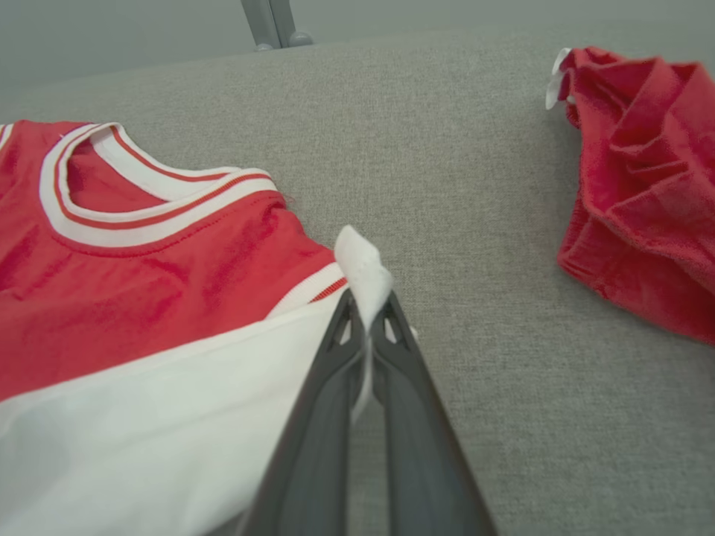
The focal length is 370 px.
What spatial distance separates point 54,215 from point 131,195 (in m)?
0.037

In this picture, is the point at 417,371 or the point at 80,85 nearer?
the point at 417,371

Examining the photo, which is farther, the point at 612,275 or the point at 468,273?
the point at 468,273

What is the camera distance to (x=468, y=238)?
158 millimetres

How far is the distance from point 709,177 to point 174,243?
0.602 ft

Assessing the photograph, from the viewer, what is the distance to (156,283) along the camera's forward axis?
0.155 metres

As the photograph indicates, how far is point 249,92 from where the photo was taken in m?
0.250

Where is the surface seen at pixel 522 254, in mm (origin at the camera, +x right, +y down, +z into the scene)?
(68, -5, 150)

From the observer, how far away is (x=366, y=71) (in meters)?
0.249

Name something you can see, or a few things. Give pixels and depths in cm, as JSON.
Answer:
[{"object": "white sleeve cuff", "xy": [362, 260], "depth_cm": 9.0}]

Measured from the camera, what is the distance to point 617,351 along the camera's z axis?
125 millimetres

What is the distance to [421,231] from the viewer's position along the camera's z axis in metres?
0.162

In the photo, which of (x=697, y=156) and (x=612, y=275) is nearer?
(x=697, y=156)

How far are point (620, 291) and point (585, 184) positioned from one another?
41 millimetres

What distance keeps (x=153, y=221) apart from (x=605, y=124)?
18.1 centimetres

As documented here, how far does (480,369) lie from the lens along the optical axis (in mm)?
128

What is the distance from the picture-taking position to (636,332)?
12.8cm

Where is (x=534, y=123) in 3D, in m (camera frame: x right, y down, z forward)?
(0.096, -0.078, 0.197)
